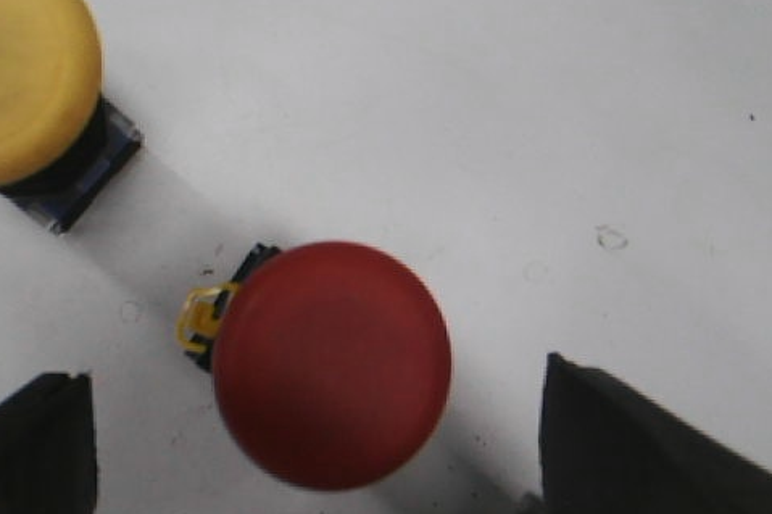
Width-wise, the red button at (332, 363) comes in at 37 millimetres.
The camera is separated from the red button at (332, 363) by 123 millimetres.
